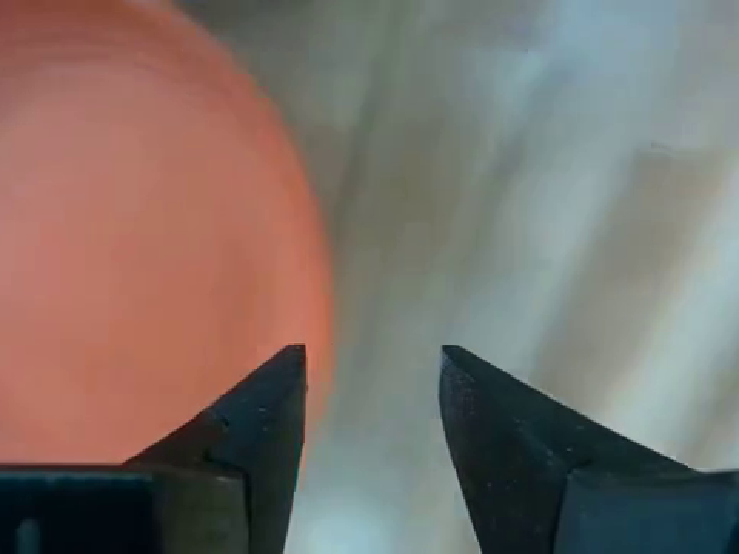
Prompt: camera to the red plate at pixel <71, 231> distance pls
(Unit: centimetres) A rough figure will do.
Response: I'd estimate 17 centimetres.

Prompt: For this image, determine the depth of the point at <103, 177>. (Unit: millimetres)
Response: It's about 166 millimetres away.

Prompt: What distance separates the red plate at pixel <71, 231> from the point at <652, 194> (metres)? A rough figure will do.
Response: Looks like 0.21 metres.

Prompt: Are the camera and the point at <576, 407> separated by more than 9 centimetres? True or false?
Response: True.

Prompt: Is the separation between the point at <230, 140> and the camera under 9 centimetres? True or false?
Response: False.

